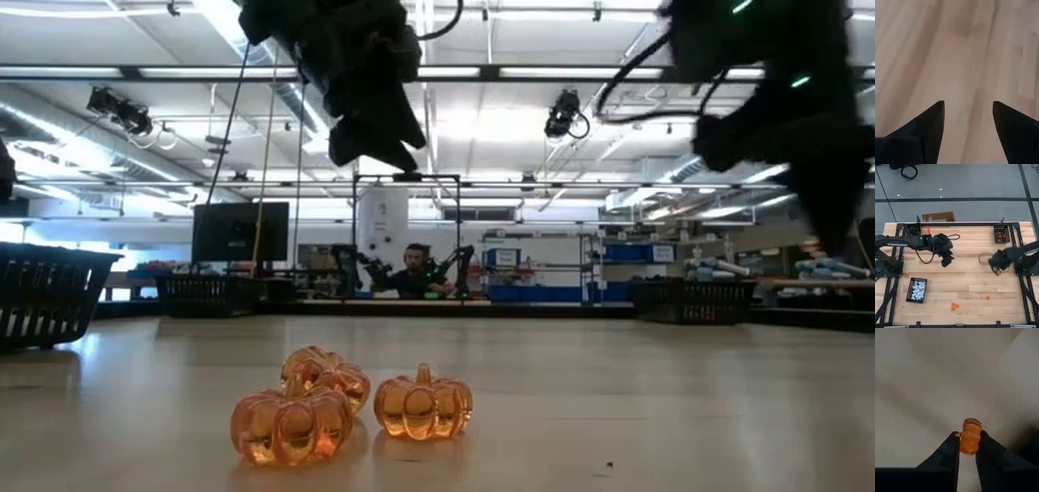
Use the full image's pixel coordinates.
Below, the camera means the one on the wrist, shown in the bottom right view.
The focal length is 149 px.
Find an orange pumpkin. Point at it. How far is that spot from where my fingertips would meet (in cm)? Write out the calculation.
Where the fingertips would meet: pixel (967, 436), depth ≈ 10.9 cm
Orange pumpkin: pixel (971, 436), depth ≈ 9.0 cm
Forward = object depth - fingertip depth = 9.0 - 10.9 = -1.9 cm
Right of the fingertips ≈ 0.0 cm
Down from the fingertips ≈ -0.3 cm
Total distance = sqrt(forward^2 + right^2 + down^2) = sqrt((-1.9)^2 + 0.0^2 + (-0.3)^2) = 1.9 cm
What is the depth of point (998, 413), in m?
0.183
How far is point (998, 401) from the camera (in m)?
0.178
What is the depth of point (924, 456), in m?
0.187
